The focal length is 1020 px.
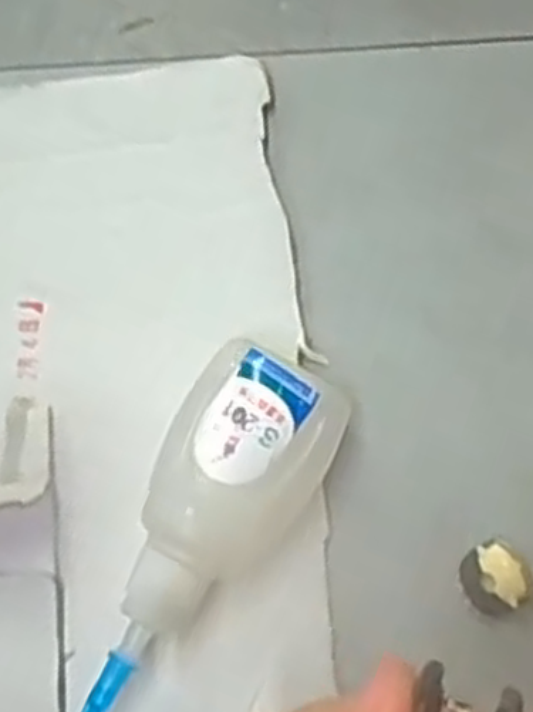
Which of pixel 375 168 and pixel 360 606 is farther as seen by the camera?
pixel 375 168

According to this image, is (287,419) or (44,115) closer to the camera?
(287,419)

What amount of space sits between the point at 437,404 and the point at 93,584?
95 mm

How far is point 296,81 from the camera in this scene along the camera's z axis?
0.283 meters

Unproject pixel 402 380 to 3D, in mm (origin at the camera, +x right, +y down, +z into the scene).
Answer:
(35, 6, 261)

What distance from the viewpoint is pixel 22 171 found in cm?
27.6

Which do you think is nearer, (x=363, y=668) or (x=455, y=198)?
(x=363, y=668)

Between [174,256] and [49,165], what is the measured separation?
4.4cm

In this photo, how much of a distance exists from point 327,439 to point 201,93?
4.18 inches

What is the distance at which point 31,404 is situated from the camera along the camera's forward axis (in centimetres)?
25.8

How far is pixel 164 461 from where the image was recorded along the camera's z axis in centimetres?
23.8

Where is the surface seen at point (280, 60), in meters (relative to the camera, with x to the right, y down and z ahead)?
(0.004, -0.085, 0.286)

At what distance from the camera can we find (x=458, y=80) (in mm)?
283

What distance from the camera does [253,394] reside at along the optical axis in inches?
9.30

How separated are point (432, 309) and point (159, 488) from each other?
0.279ft

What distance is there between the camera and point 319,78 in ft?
0.931

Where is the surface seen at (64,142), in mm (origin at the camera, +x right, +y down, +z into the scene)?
(-56, -59, 278)

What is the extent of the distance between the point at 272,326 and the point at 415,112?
7.4 cm

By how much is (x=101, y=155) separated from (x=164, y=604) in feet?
0.400

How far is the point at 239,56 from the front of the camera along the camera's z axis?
285mm

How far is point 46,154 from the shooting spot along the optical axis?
0.912 ft
